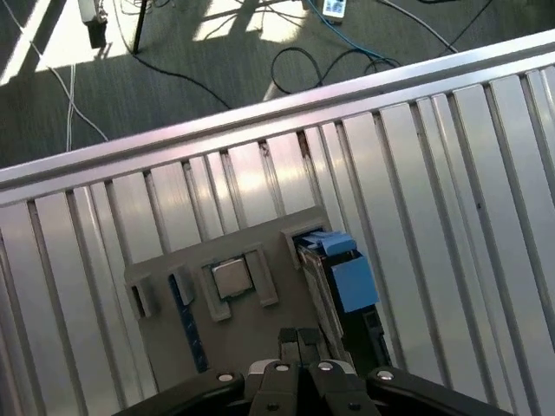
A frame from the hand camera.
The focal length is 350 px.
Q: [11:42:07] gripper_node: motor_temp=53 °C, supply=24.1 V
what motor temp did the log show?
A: the log showed a motor temperature of 53 °c.
Q: Can you tell how far the item at (329,264) is from the camera? Round it. Reply in plain English.
A: From where the picture was taken, the item at (329,264) is about 7 inches away.
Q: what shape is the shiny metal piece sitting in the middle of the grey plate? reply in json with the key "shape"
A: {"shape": "square"}
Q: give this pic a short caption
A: gripper above parts on a grooved metal table
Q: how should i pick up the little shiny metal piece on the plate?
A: gently, by its edges
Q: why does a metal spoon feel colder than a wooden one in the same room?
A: metal conducts heat away from your hand faster than wood does.
